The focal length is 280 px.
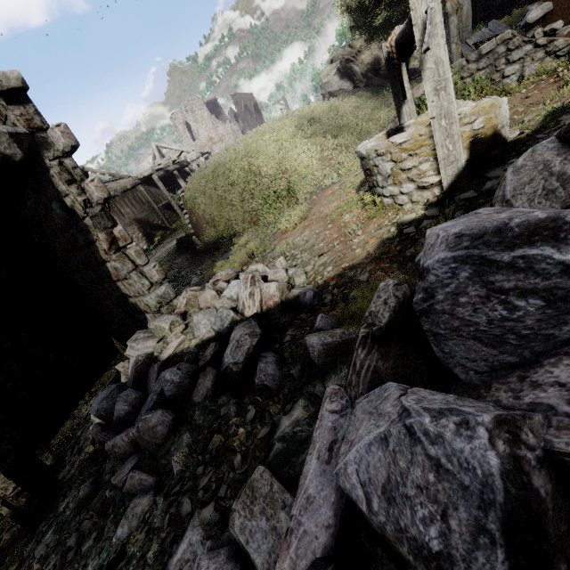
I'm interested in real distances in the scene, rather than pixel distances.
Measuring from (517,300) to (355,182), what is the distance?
19.2 ft

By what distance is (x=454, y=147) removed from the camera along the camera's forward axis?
3.49 metres

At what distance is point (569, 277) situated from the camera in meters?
1.06

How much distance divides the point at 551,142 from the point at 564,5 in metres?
4.45

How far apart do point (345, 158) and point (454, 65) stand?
12.7 feet

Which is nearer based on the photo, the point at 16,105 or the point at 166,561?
the point at 166,561

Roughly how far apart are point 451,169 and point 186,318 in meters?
4.44

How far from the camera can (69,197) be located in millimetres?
4738

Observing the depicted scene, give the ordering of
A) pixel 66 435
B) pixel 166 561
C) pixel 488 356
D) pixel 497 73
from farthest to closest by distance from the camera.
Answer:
pixel 66 435 → pixel 497 73 → pixel 166 561 → pixel 488 356

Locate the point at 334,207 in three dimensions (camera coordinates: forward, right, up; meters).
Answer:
(5.87, 1.02, 1.61)

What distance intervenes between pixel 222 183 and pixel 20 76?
809 centimetres

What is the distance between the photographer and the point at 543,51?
15.5 ft

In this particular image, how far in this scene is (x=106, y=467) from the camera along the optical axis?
3.79 meters

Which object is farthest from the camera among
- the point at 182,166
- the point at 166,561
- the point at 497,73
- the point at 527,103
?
the point at 182,166

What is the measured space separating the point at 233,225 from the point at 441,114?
928cm

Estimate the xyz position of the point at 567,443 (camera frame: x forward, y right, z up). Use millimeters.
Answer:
(798, 792, -443)

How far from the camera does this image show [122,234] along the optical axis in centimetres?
536

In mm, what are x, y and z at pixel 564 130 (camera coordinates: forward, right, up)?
(2217, 2172, 1202)

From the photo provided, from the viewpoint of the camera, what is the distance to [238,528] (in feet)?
5.82

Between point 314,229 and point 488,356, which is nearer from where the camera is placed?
point 488,356

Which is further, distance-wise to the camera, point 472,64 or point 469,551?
point 472,64

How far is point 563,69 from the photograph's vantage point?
442 cm

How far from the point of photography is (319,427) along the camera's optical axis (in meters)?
1.65
